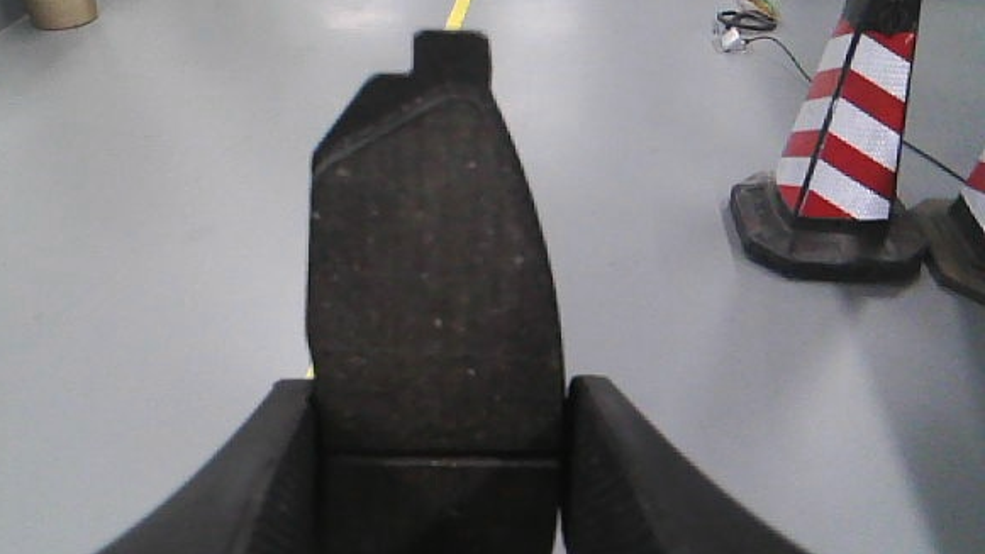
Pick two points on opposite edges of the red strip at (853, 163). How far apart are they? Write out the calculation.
Actual size ~ 17.8 cm
Opposite edges: (824, 145), (894, 189)
Apparent size = sqrt((894 - 824)**2 + (189 - 145)**2) = 83 px
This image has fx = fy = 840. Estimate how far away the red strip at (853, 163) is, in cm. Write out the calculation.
Depth = focal length * actual size / apparent size = 840 * 17.8 / 83 = 180.1 cm
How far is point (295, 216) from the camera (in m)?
2.03
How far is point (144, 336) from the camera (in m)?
1.68
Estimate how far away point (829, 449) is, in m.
1.40
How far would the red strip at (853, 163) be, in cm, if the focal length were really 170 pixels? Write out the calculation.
Depth = focal length * actual size / apparent size = 170 * 17.8 / 83 = 36.5 cm
